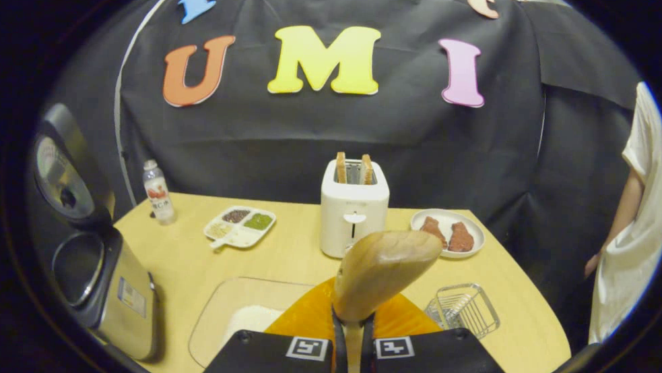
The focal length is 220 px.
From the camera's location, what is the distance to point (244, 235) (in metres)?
0.459

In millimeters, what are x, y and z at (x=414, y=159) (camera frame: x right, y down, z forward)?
(278, -105, 682)

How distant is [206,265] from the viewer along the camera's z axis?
0.364 m

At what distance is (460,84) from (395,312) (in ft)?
2.621

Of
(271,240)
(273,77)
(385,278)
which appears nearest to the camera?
(385,278)

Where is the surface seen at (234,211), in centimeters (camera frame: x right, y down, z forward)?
(-26.8, 7.5, 55.4)

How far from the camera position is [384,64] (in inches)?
22.80

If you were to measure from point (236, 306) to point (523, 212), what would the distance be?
111.5 cm

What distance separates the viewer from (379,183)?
40.9 centimetres

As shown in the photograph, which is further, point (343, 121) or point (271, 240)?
point (343, 121)

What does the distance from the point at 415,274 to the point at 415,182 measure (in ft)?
2.285

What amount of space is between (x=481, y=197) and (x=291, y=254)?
762mm

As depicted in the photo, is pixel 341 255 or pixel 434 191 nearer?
pixel 341 255

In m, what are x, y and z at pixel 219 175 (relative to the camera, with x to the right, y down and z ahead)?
(-0.395, -0.046, 0.697)

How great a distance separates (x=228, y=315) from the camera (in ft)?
0.839

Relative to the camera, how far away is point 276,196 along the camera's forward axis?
729 mm

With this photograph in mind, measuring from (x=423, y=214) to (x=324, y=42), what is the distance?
67.8 cm

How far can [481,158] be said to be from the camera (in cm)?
66.6

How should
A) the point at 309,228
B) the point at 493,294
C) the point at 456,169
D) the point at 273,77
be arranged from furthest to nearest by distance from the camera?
the point at 456,169 → the point at 273,77 → the point at 309,228 → the point at 493,294

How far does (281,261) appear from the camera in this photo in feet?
1.321

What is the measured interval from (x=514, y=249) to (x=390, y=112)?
35.93 inches

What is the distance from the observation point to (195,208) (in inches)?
22.49

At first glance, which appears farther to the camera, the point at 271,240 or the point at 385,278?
the point at 271,240
